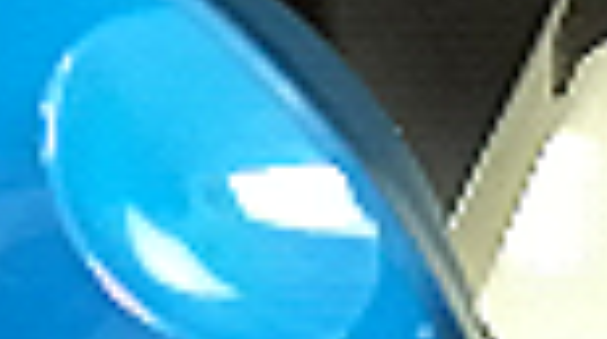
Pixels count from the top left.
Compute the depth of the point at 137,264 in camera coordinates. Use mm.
~199 millimeters
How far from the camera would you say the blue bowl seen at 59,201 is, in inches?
~7.8 inches
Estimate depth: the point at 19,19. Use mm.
~166 millimeters
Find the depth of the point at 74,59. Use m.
~0.179 meters
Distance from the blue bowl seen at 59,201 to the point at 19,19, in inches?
~2.1 inches
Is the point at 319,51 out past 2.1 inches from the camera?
yes
